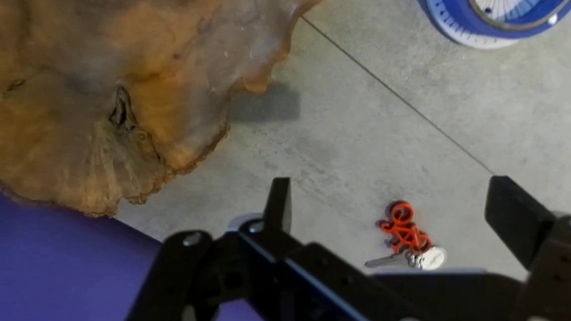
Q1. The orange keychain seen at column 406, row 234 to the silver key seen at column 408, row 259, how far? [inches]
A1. 1.2 in.

